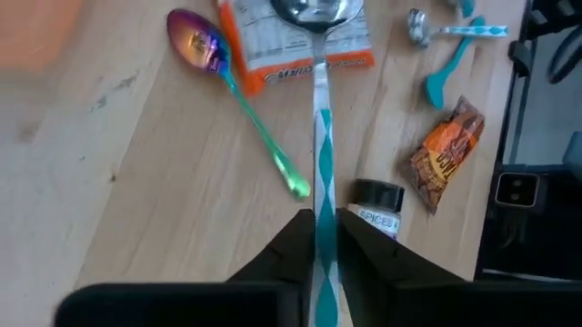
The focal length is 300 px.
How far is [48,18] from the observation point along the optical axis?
173mm

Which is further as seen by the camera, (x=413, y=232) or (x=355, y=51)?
(x=413, y=232)

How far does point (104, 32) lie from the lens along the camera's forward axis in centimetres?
18.6

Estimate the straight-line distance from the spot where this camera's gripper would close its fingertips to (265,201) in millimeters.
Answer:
134

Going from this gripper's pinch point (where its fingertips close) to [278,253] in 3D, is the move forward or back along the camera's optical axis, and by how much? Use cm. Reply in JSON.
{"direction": "back", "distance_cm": 4.0}

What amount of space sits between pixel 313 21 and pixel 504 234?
0.37m

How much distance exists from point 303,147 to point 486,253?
315 mm

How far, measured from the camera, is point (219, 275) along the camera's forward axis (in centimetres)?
22.2

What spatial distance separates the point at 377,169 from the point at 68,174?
0.829 ft

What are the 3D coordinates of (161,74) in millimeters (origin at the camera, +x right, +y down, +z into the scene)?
(-91, -64, 202)

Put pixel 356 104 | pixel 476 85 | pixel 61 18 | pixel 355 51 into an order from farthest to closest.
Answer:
1. pixel 476 85
2. pixel 356 104
3. pixel 355 51
4. pixel 61 18

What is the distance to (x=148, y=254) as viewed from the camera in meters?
0.20

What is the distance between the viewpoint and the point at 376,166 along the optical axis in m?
0.30

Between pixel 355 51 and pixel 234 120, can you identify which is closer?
pixel 234 120

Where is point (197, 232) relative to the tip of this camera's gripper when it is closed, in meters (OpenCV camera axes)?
(-0.080, 0.029, 0.104)

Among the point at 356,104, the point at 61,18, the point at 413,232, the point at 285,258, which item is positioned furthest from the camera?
the point at 413,232

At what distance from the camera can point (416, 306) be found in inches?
1.92

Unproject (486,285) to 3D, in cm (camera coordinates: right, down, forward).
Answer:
(2.3, 1.4, 3.4)

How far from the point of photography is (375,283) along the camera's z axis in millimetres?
66

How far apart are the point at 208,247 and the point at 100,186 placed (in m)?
0.08

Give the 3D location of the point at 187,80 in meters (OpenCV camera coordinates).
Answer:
(-0.076, -0.062, 0.211)

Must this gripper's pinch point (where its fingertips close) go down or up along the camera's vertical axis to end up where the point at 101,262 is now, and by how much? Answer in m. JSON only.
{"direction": "down", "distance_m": 0.042}

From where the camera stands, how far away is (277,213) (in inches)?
9.64

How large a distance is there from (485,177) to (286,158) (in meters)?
0.30

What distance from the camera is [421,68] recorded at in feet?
1.08

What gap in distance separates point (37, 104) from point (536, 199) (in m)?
0.49
